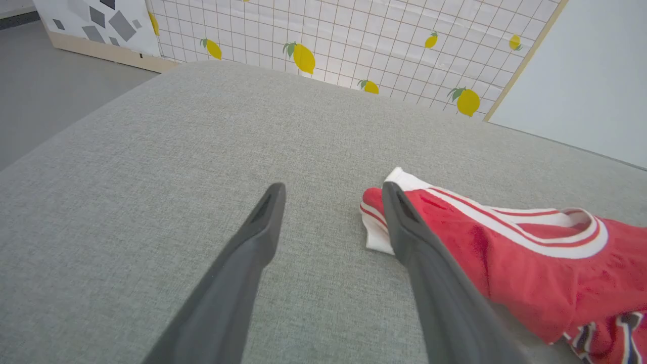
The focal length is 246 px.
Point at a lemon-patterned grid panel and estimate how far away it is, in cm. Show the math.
Position in the image: (353, 40)
Edge pixels: (169, 59), (524, 59)
Span in the image = 524 - 169 = 355 px
Physical span: about 123.7 cm
Distance = focal length * physical span / span in the image = 246 * 123.7 / 355 = 85.7 cm
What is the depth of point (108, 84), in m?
0.905
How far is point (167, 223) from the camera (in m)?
0.171
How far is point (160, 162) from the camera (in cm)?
21.0
